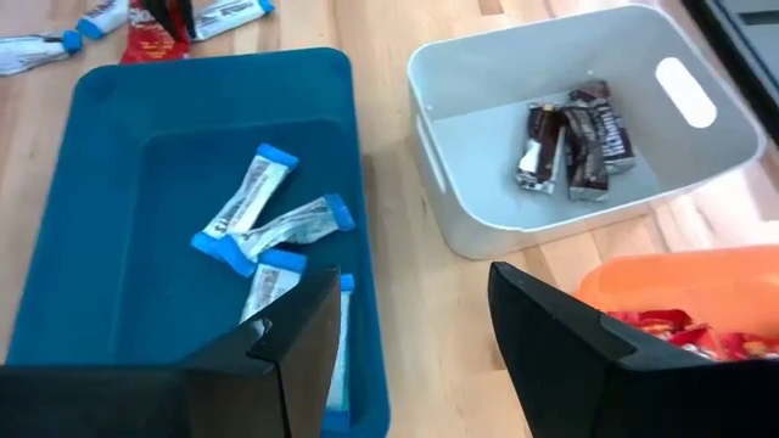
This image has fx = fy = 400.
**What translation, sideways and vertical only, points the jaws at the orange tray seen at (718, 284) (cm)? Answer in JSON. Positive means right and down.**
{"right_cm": 22.1, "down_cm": 8.5}

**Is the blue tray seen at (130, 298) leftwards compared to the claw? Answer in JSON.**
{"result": true}

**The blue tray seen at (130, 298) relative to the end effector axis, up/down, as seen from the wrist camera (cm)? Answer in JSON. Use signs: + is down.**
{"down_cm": 9.1}

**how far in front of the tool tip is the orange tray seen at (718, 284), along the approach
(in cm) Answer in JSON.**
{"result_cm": 14.4}

